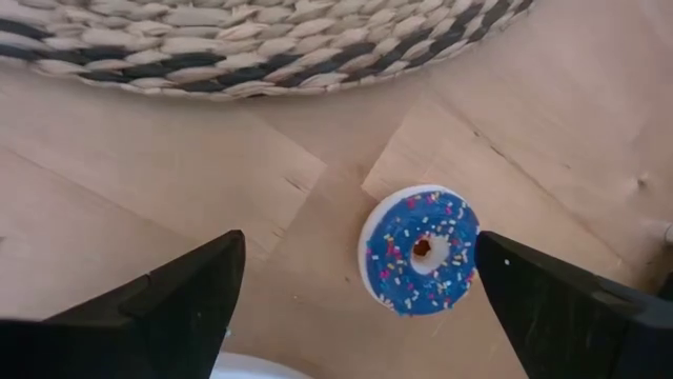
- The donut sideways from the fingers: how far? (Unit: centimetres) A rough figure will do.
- right by 2cm
